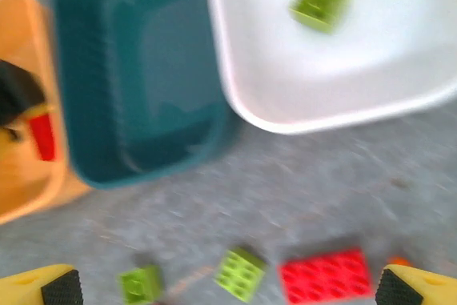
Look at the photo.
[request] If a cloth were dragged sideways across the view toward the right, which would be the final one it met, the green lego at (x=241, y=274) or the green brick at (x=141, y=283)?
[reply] the green lego
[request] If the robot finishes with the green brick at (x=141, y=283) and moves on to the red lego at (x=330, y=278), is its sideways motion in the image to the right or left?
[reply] right
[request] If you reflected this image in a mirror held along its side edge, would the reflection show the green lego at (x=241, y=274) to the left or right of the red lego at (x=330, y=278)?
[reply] right
